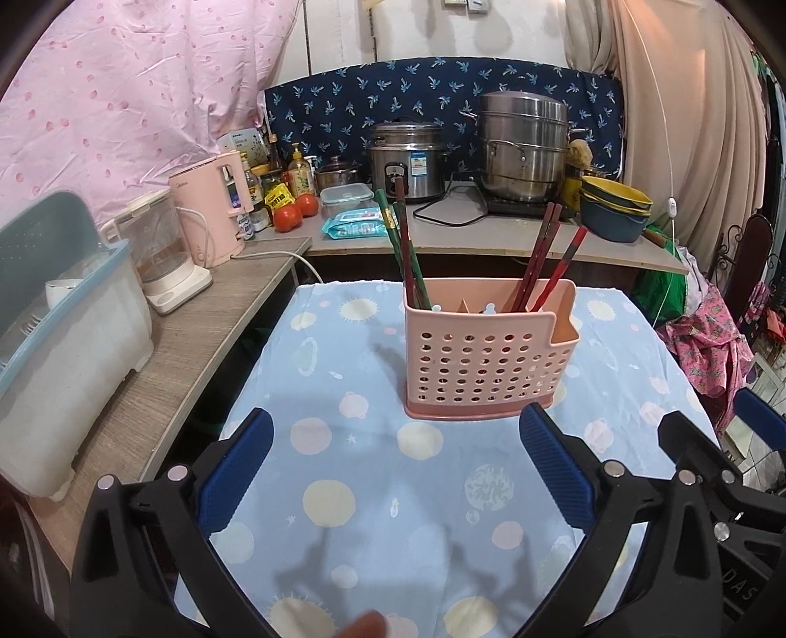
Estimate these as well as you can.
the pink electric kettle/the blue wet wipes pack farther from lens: The blue wet wipes pack
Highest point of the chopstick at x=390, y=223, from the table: 220 mm
